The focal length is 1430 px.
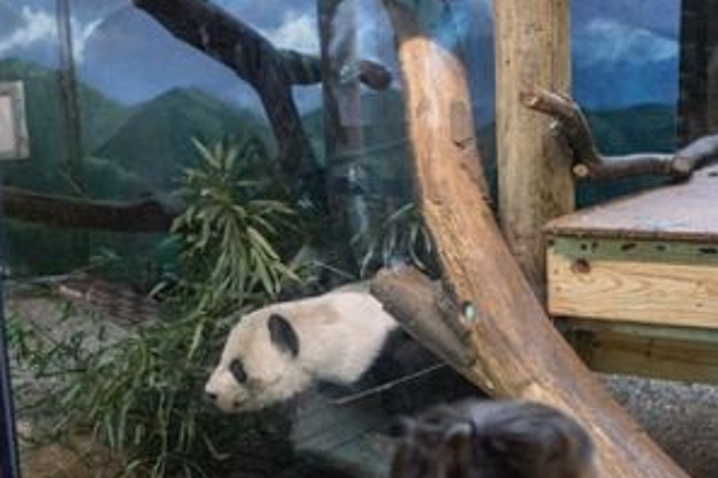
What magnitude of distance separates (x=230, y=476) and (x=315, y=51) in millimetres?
683

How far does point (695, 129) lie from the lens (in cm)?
171

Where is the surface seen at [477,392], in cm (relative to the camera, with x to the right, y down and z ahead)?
(17, 22, 210)

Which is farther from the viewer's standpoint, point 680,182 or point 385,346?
point 385,346

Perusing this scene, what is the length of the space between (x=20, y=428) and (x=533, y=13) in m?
0.84

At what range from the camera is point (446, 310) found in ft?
7.02

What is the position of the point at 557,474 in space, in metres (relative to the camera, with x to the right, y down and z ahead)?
(0.14, 0.17, 1.03)

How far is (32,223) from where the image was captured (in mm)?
1979

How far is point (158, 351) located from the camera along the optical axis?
88.8 inches

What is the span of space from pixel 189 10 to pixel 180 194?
0.91 feet

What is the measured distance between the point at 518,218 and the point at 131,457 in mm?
695

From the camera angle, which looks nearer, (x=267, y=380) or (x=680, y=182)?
(x=680, y=182)

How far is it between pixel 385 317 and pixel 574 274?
0.91 feet

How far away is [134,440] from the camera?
2.18 m

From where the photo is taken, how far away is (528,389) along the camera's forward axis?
204 cm

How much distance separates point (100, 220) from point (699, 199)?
877 millimetres

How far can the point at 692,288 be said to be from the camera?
1839mm

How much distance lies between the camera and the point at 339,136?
203cm

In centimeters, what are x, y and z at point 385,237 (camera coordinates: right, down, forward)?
(4, 0, 215)

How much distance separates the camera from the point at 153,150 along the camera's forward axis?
85.7 inches

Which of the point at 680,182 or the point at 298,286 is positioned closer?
the point at 680,182
